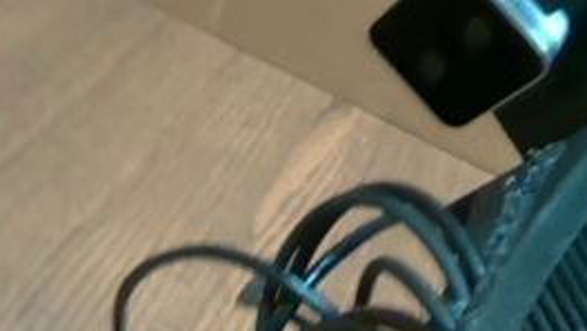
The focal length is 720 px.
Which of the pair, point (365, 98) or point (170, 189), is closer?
point (170, 189)

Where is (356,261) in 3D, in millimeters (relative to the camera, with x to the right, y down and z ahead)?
(59, 87, 655)

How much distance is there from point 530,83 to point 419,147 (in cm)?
63.4

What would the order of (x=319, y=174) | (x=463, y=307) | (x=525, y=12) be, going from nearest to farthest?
(x=463, y=307)
(x=525, y=12)
(x=319, y=174)

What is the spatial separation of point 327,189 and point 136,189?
0.18 m

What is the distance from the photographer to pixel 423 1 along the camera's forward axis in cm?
19.4

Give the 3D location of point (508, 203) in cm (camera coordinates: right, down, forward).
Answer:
(5.1, 0.9, 16.7)

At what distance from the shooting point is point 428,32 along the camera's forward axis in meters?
0.20

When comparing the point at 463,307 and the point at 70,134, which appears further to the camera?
the point at 70,134

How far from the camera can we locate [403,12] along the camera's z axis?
198 millimetres

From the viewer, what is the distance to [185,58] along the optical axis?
2.611 ft

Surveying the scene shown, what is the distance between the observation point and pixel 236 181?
684 millimetres

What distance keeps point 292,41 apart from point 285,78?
44 mm

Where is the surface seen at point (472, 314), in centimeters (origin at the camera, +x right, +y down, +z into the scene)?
(3.4, 2.9, 13.5)

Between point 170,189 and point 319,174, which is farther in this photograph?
point 319,174

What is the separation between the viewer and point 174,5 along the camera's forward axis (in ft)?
2.75

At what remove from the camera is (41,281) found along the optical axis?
1.783 feet

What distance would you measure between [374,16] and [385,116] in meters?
0.12

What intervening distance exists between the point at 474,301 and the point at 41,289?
1.507 ft

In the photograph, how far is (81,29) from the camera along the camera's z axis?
77.6 centimetres

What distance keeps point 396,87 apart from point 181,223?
305mm

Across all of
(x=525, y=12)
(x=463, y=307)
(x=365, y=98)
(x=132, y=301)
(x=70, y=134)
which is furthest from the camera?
(x=365, y=98)

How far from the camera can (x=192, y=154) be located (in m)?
0.69
